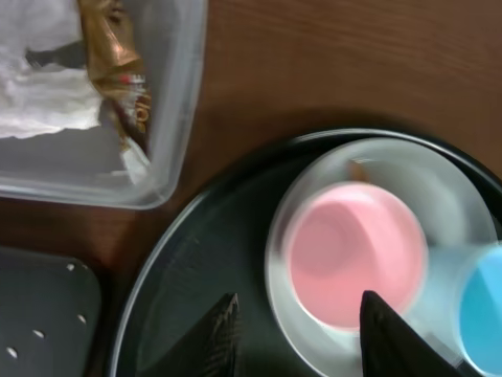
Query: If this image were mirrored top-to-bottom, would the gold wrapper then be to the left or right of the pink cup? Format: JSON
Result: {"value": "left"}
Query: From the camera's view, which side of the pink cup faces away from the gold wrapper, left or right, so a sideways reach there won't hit the gold wrapper? Format: JSON
Result: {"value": "right"}
